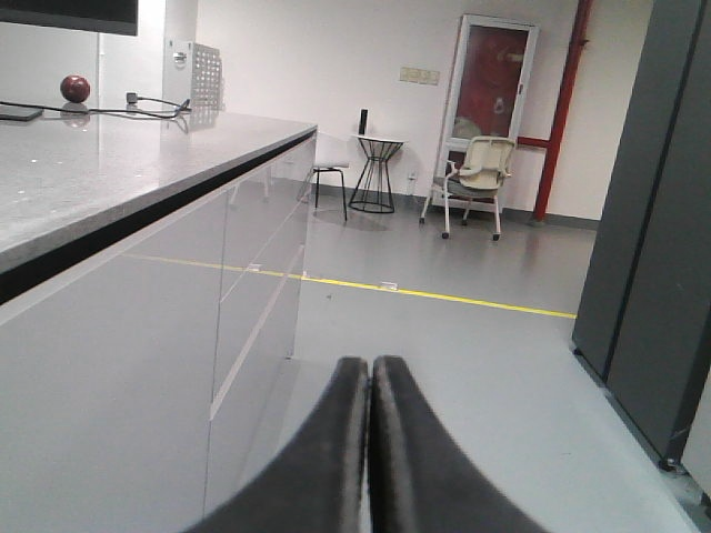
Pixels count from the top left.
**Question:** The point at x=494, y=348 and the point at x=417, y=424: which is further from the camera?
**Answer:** point at x=494, y=348

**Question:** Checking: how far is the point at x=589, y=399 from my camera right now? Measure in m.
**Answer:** 2.24

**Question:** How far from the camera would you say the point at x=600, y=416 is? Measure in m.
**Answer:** 2.12

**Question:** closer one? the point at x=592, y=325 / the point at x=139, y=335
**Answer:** point at x=139, y=335

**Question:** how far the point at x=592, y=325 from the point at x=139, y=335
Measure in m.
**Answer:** 2.31

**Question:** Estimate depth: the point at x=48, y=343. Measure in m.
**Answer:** 0.42

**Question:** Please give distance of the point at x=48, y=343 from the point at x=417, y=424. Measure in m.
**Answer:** 0.41

